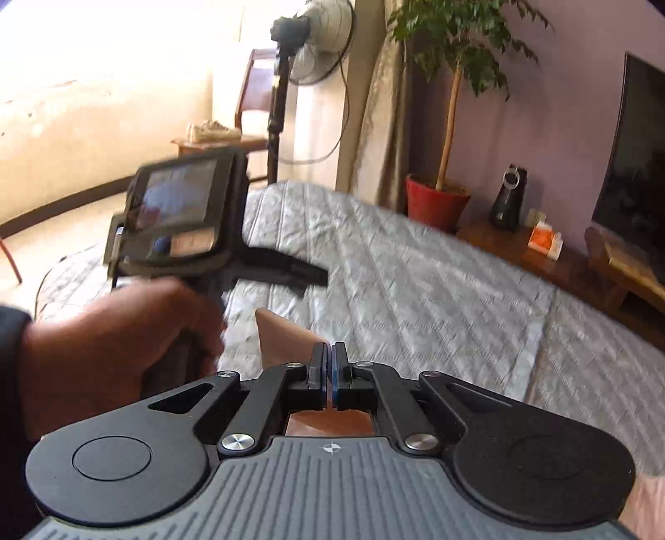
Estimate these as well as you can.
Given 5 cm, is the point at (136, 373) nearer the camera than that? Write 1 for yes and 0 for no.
0
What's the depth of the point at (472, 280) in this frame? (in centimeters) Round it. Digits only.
44
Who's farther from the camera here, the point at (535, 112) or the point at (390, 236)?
point at (535, 112)
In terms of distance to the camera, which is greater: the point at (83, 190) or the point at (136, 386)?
point at (83, 190)
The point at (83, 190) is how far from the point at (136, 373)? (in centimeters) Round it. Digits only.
247
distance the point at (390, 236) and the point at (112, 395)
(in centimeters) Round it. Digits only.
49
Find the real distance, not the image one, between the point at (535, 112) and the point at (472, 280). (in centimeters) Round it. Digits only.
104
